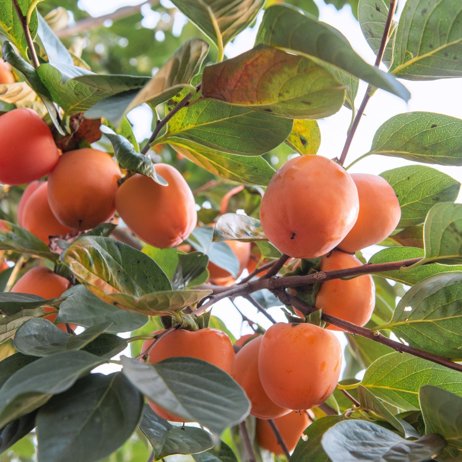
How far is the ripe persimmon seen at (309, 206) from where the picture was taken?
around 46.6 centimetres
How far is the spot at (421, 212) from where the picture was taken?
around 58.9 centimetres
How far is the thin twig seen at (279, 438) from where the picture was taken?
around 61.3 centimetres
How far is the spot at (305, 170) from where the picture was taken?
around 47.6 centimetres
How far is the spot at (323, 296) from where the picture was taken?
around 53.3 centimetres
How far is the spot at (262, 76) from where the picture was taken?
around 43.0 centimetres
